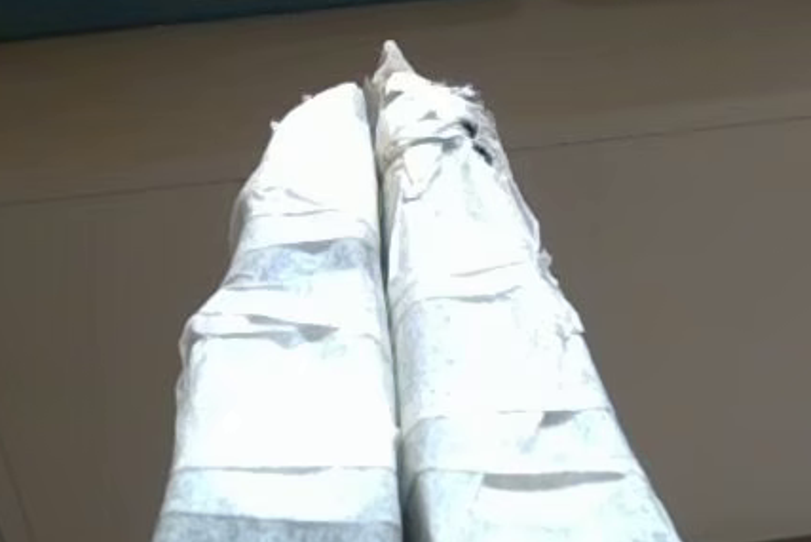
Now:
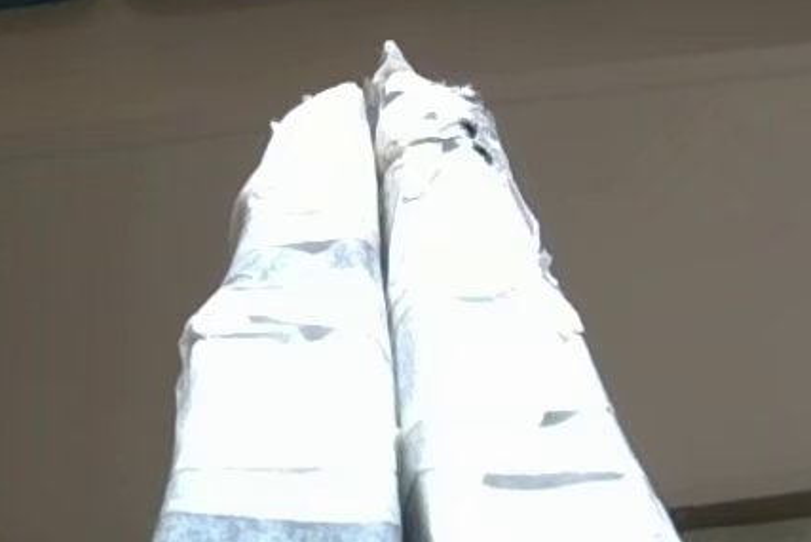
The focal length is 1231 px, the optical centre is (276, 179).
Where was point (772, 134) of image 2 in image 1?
out of view
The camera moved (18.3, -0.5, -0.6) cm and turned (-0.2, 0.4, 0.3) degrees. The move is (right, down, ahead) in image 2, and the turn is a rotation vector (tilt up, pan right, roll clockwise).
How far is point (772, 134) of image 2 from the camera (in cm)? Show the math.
Match in image 1: out of view, so can't triangulate
Depth by eye ≈ 54.7 cm
